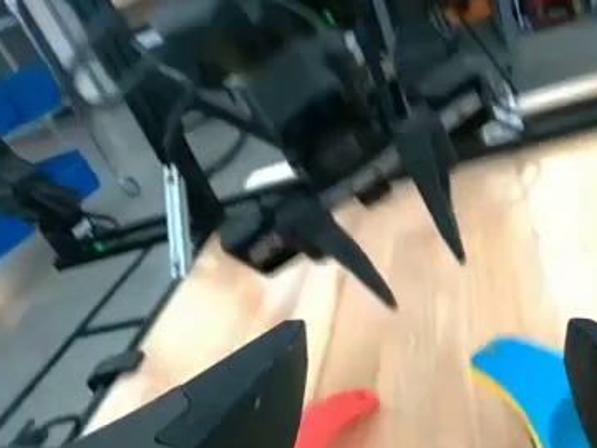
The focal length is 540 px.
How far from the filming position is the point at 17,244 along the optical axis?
3405 millimetres

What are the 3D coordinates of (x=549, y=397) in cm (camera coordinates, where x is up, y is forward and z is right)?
(-8.6, 24.8, 12.5)

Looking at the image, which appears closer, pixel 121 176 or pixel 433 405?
pixel 433 405

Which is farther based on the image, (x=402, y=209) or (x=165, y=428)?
(x=402, y=209)

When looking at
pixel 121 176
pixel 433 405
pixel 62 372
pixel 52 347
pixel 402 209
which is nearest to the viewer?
pixel 433 405

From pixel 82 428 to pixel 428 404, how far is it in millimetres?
323

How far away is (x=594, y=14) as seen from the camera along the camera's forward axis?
3481 millimetres

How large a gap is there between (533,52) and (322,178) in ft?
11.902

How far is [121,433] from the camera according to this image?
6.4 centimetres

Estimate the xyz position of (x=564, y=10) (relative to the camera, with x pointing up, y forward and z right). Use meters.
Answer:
(1.527, 3.641, 1.898)

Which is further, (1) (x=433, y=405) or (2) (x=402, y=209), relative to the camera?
(2) (x=402, y=209)

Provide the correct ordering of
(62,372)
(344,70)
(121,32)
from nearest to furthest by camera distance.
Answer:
(344,70)
(121,32)
(62,372)

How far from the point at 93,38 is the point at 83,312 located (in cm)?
235.2

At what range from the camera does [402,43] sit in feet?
1.934

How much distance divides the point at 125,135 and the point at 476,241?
3.973 m

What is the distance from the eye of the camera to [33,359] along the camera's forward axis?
2553 millimetres

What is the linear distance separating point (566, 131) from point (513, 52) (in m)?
3.352

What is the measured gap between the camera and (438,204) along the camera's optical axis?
28.6 centimetres

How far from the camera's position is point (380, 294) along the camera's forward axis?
0.294 m

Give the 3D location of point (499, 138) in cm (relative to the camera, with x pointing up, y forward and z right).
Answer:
(10.3, 62.3, 24.3)

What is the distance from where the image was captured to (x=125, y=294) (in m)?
2.754

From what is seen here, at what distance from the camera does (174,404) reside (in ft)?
0.234

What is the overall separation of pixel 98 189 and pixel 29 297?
86.1cm
